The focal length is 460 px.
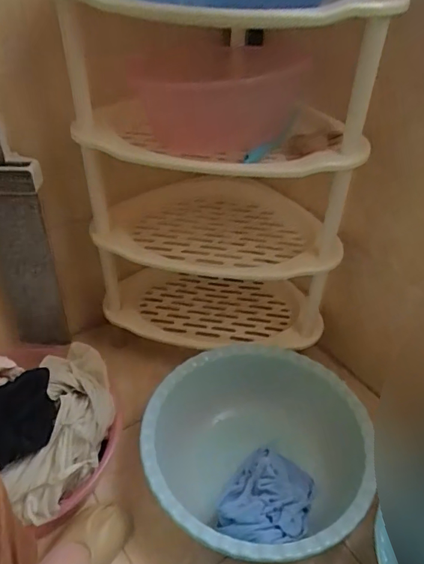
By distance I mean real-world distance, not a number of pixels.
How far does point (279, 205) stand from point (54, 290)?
48.9 cm

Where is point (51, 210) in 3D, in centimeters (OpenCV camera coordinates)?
(-31.5, -14.0, 91.4)

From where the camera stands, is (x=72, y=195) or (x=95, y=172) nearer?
(x=72, y=195)

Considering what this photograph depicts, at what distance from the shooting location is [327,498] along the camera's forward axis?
0.758 metres

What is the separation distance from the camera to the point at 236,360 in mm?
867

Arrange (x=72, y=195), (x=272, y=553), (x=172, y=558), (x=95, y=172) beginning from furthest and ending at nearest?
(x=95, y=172), (x=72, y=195), (x=172, y=558), (x=272, y=553)

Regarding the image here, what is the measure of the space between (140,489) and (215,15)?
2.408 feet

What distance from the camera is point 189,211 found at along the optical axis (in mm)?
980

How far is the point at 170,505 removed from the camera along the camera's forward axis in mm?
657

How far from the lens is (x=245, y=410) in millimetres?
868

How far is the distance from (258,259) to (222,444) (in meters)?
0.354

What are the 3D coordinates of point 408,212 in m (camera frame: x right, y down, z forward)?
(0.331, -0.116, 0.783)

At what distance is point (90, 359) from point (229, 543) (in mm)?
387

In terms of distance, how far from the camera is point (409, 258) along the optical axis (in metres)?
0.820

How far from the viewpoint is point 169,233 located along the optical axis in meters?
0.917

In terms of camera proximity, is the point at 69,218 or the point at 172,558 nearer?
the point at 172,558

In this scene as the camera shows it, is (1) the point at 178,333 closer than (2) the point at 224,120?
No

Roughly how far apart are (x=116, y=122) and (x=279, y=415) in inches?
23.59

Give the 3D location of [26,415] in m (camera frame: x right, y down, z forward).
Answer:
(-0.253, 0.182, 0.624)

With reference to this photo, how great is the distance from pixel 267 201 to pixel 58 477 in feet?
2.178

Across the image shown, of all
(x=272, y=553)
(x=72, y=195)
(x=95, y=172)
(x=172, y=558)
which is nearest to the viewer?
(x=272, y=553)

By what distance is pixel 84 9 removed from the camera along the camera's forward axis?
1.918ft

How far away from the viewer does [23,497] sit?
59.7 cm
